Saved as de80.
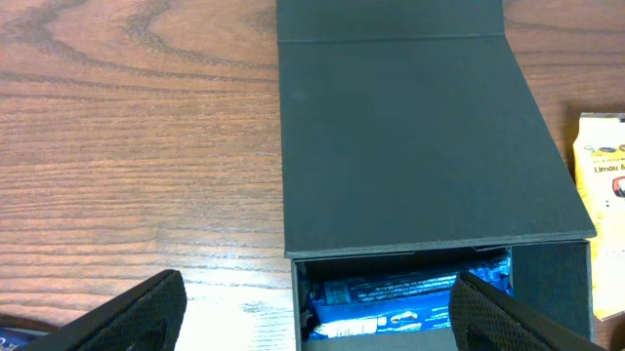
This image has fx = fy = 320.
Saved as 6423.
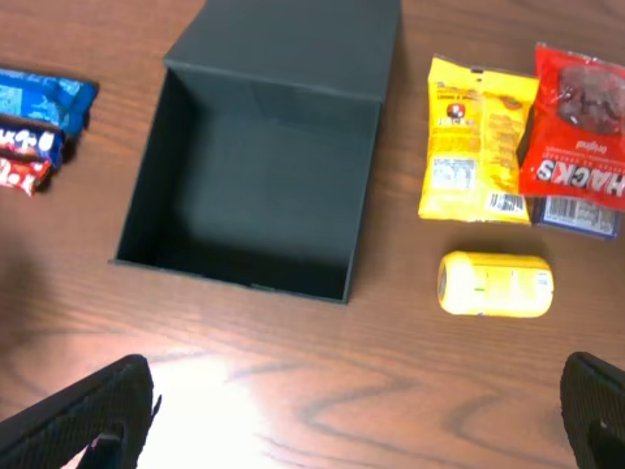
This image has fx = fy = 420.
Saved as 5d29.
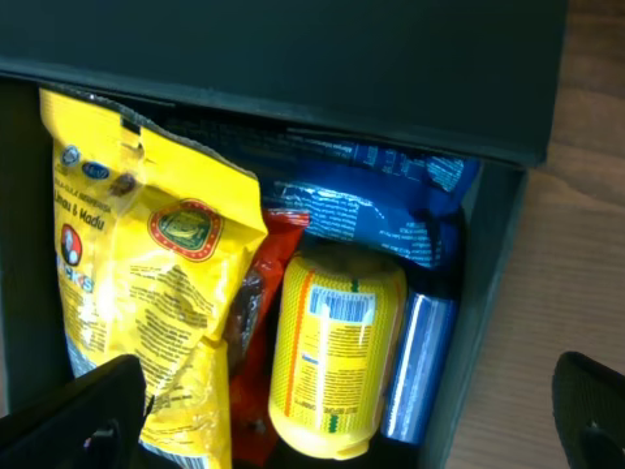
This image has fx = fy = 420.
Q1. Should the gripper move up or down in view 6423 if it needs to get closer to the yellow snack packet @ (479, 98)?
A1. up

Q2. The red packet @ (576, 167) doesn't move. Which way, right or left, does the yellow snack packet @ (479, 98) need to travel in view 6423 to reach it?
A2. right

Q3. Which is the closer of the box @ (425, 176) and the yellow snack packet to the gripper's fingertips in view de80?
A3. box

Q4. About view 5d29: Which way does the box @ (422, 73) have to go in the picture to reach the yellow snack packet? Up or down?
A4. down

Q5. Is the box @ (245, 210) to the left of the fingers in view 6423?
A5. Yes

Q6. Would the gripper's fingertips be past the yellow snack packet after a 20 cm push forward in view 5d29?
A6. Yes

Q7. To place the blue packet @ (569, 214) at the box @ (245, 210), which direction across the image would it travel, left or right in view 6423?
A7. left

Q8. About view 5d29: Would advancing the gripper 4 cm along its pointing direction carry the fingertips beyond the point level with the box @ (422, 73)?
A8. No

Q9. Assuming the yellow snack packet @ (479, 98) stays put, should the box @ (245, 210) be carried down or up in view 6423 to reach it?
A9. up

